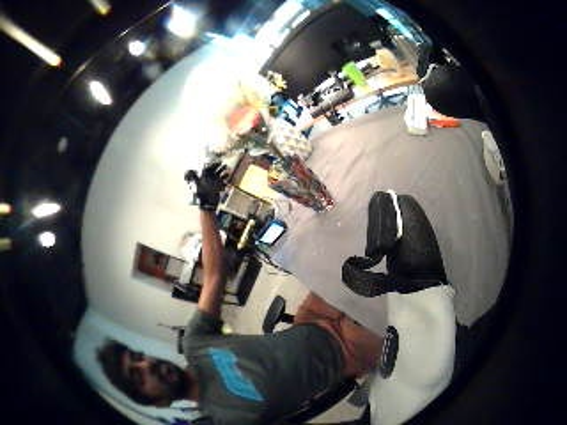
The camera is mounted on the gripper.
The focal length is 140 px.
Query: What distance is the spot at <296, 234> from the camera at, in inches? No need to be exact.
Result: 24 in
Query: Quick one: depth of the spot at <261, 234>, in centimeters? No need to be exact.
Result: 68 cm
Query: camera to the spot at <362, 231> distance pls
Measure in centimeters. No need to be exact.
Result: 35 cm
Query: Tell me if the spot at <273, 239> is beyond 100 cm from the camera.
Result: no
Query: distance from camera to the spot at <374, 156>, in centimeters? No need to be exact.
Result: 38 cm
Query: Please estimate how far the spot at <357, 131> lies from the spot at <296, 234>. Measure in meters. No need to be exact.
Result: 0.55 m
